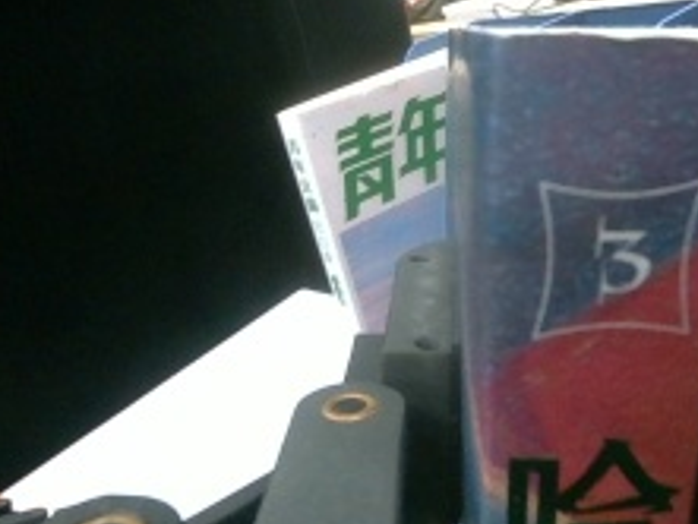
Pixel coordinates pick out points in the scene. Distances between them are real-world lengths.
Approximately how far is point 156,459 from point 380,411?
0.56m

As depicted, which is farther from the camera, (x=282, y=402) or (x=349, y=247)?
(x=282, y=402)

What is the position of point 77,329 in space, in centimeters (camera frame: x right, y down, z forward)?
(-53.4, 13.5, 146.9)

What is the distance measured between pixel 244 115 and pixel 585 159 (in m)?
1.68

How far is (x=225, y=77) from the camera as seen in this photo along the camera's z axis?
5.333 ft

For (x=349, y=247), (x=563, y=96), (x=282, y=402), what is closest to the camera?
(x=563, y=96)

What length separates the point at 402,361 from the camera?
0.08 metres

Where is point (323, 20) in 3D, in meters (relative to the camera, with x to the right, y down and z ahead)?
(-0.053, -0.564, 1.614)

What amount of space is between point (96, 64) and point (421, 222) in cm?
117.4

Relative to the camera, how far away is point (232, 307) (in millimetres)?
1737

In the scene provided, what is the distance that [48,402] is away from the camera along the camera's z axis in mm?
1452

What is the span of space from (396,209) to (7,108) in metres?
1.12

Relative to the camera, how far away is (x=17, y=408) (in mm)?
1411

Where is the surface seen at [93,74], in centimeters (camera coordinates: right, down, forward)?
(-49.0, -36.7, 141.4)

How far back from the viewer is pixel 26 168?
1.35 meters

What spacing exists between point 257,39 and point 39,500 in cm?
131.1

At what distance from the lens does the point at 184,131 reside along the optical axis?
1.57 meters

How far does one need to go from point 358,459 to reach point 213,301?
1.66 m

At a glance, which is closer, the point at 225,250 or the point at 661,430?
the point at 661,430

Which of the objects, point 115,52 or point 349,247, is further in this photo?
point 115,52

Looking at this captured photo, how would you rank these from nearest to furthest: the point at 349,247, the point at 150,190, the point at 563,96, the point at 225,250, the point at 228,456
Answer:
the point at 563,96
the point at 349,247
the point at 228,456
the point at 150,190
the point at 225,250

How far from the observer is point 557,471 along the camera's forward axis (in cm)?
6.1

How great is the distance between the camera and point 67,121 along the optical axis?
4.561 feet
